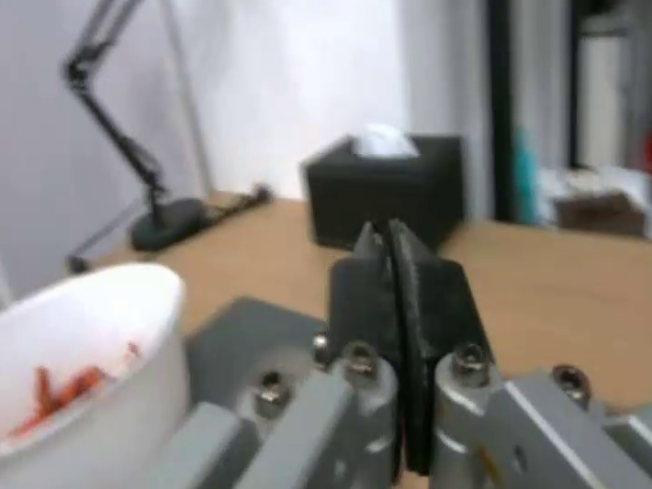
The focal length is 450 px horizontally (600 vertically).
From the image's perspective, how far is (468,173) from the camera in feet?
1.983

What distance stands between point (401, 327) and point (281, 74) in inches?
28.68

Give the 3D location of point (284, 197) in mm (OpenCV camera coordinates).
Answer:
(-81, -69, 877)

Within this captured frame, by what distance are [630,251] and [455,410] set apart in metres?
0.503

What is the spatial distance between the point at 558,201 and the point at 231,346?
0.698 m

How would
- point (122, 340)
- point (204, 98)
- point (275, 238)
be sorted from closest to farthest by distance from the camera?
1. point (122, 340)
2. point (275, 238)
3. point (204, 98)

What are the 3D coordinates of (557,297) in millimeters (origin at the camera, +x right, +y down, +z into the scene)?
(236, 40, 442)

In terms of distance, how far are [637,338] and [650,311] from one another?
0.130ft

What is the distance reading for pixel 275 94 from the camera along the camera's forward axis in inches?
31.83

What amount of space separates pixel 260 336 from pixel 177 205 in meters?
0.448

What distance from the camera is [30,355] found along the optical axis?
45.7cm

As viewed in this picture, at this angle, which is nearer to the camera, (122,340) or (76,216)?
(122,340)

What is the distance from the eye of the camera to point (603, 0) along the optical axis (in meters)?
1.490

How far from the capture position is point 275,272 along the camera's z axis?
636 millimetres

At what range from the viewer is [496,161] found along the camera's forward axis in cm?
72.0

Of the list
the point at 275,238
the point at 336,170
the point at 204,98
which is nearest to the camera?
the point at 336,170

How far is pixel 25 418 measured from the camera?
1.465ft

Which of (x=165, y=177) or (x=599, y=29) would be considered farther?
(x=599, y=29)

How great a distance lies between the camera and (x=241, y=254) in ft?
2.334

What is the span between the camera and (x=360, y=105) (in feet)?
2.292

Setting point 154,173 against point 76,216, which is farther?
point 76,216

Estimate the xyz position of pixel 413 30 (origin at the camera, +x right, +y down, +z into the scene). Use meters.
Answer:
(0.127, -0.233, 0.642)

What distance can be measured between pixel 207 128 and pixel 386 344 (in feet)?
3.051
